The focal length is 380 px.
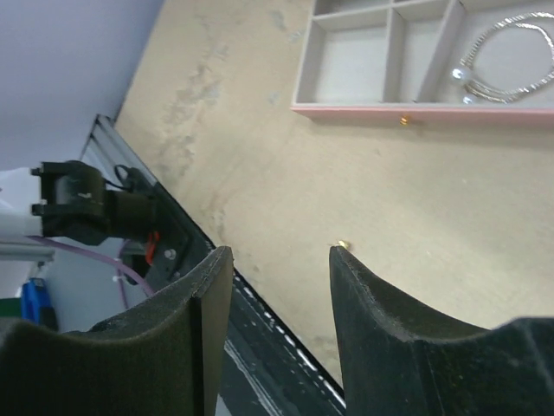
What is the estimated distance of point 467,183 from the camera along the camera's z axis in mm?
272

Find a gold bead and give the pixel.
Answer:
(342, 244)

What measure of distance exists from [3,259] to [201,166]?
1.654ft

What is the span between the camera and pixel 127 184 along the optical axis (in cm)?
57.9

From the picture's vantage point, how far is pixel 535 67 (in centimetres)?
24.7

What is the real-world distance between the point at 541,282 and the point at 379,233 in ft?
0.385

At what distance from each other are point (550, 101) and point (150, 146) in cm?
50.5

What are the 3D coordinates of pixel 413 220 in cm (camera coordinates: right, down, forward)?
(10.8, 1.0, 29.5)

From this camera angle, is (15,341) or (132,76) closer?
(15,341)

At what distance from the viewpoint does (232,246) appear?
0.429 metres

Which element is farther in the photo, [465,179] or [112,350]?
[465,179]

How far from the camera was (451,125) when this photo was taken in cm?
28.5

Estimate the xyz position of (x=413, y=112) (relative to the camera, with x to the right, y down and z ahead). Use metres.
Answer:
(0.102, -0.071, 0.279)

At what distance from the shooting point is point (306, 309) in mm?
350

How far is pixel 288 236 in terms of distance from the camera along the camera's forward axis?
37.6cm

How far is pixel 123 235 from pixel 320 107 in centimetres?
31.3

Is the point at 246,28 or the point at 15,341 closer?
the point at 15,341

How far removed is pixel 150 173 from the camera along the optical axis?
569 mm
